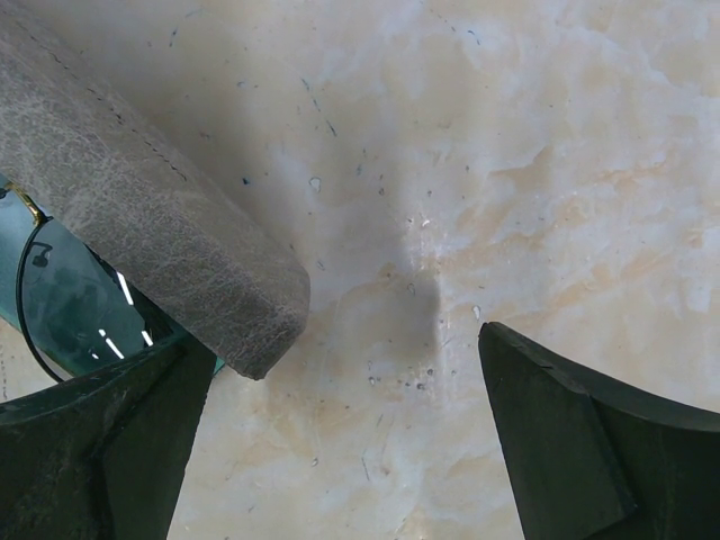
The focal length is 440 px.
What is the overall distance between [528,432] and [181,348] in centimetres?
9.4

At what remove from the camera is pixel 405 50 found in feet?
0.54

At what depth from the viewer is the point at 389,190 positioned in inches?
6.80

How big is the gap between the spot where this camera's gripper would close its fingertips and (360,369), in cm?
3.8

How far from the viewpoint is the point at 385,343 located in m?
0.18

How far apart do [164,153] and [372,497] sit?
16.0 centimetres

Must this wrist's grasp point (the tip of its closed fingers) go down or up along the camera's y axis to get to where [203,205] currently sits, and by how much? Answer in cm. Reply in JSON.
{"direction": "up", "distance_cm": 3.7}

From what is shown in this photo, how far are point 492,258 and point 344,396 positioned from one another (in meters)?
0.08

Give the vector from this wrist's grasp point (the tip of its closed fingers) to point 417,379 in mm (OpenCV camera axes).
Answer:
(28, 24, 37)

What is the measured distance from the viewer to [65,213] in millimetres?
83

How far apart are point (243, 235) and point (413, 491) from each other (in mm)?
142

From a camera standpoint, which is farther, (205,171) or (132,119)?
(205,171)

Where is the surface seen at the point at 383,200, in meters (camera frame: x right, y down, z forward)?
(0.009, -0.029, 0.173)

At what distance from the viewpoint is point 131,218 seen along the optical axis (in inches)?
3.31

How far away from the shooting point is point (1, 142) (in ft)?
0.26

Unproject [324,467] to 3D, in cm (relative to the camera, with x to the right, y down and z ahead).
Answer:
(-1.5, 8.2, 18.6)

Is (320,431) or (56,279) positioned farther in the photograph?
(320,431)

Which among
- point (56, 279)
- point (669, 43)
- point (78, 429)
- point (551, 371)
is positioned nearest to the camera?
point (78, 429)

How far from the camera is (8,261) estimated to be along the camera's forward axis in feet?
0.50

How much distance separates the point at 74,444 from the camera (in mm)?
74

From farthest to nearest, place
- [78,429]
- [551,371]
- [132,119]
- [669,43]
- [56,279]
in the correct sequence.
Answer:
[669,43] > [56,279] > [132,119] > [551,371] > [78,429]

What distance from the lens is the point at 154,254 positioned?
0.09m

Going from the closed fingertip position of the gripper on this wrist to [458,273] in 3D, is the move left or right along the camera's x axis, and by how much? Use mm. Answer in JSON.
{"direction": "right", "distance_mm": 44}

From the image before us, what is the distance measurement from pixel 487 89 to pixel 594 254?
0.272ft

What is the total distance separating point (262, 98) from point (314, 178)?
0.113 feet

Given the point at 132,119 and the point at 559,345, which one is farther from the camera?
the point at 559,345

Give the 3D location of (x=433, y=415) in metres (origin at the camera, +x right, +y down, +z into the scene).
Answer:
(0.032, 0.061, 0.189)
